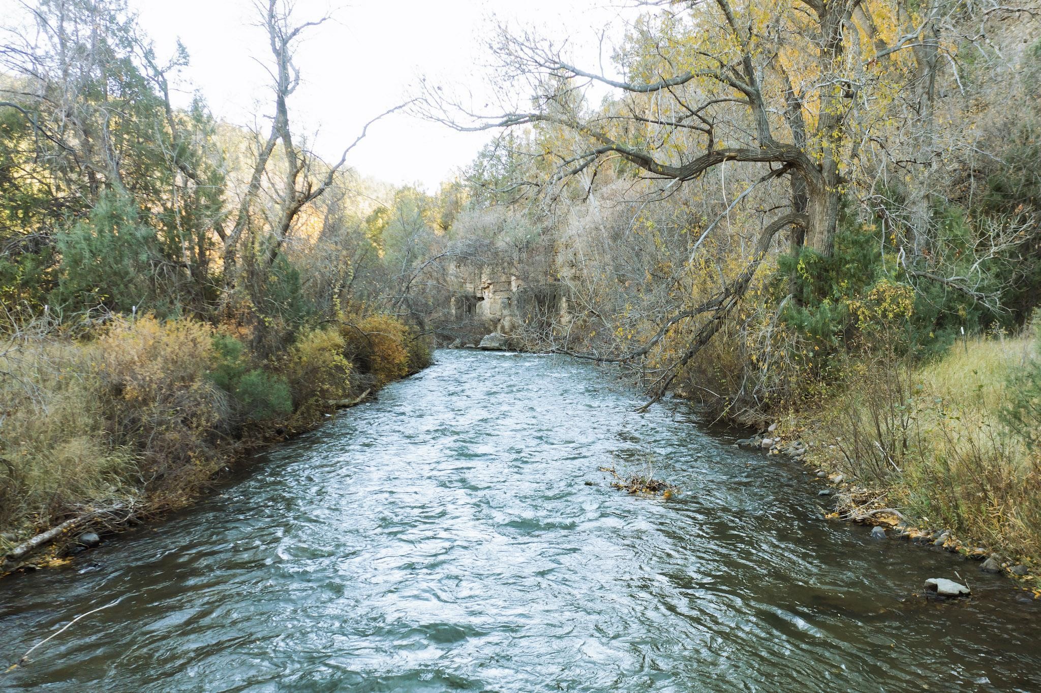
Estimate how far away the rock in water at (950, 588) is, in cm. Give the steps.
Opposite edges: (924, 584), (970, 591)
Physical size ≈ 41.8 cm
Size in pixels = √((970 − 924)² + (591 − 584)²) = 47 px
Focal length ≈ 620 px
Depth = focal length × physical size / size in pixels = 620 × 41.8 / 47 = 551.4 cm
